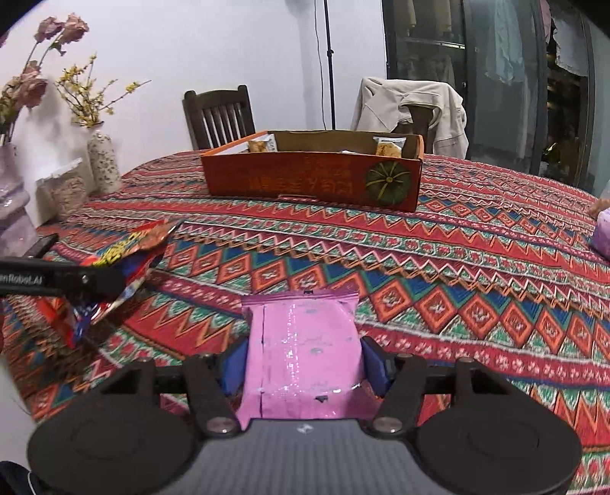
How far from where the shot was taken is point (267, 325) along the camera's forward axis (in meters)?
0.14

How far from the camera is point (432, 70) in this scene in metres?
1.47

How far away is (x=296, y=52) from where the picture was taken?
1472mm

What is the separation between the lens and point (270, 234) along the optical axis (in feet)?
1.00

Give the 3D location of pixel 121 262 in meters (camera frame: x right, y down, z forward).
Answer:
(-0.135, -0.009, 0.176)

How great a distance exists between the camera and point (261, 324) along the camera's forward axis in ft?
0.46

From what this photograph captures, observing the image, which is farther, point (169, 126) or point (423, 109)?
point (423, 109)

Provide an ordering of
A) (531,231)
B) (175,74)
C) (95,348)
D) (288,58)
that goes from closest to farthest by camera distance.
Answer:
(95,348)
(531,231)
(175,74)
(288,58)

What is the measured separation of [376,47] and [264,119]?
0.94 meters

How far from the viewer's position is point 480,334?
0.17 meters

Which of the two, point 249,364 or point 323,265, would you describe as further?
point 323,265

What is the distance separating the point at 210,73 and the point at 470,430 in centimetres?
129.8

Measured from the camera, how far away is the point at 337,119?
5.682ft

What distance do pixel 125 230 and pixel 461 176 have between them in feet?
1.93

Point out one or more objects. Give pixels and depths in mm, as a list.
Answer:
- pink snack packet (305, 342): 130 mm

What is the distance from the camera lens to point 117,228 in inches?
14.72

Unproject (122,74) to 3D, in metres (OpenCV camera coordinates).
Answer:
(-0.561, -0.613, 0.565)

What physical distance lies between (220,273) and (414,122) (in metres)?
1.22
